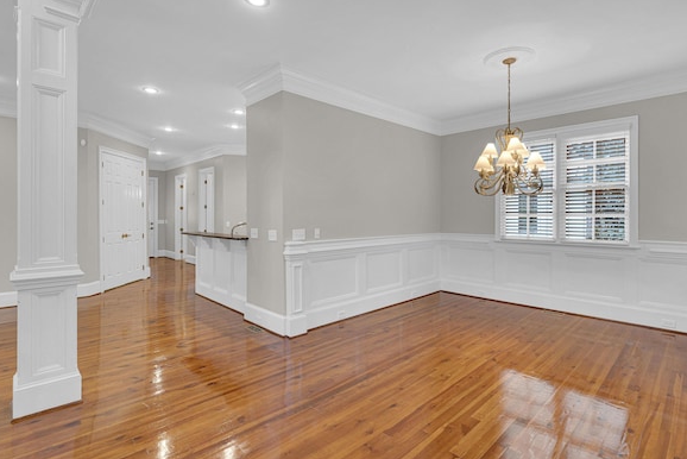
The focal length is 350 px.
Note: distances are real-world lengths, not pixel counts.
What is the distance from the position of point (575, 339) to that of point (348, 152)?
3.47 meters

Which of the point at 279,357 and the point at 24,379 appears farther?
the point at 279,357

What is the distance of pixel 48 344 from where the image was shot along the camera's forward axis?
249cm

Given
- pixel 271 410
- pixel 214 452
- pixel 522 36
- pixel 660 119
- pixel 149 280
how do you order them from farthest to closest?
1. pixel 149 280
2. pixel 660 119
3. pixel 522 36
4. pixel 271 410
5. pixel 214 452

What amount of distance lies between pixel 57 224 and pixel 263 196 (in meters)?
2.11

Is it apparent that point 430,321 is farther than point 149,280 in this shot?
No

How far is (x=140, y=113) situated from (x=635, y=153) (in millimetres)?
7150

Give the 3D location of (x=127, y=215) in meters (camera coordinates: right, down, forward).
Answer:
(-4.20, -0.27, 7.07)

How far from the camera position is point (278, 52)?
3.56m

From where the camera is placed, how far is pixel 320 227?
4.40m

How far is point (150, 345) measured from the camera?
12.6ft

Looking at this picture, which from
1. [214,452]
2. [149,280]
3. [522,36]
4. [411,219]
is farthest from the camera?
[149,280]

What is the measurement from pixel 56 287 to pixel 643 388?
445 cm

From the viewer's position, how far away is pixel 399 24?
2989 mm

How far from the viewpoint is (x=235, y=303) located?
16.6 ft

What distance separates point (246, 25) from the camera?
3.05 meters

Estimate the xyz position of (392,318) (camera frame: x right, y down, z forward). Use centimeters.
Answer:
(66, 118, 473)

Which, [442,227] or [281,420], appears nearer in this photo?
[281,420]

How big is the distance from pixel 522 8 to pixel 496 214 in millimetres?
3335

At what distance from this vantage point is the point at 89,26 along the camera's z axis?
311 cm

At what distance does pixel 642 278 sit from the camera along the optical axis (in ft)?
14.1

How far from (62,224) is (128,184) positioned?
16.9ft

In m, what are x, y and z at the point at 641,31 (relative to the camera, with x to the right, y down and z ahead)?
(2.67, -1.78, 3.04)
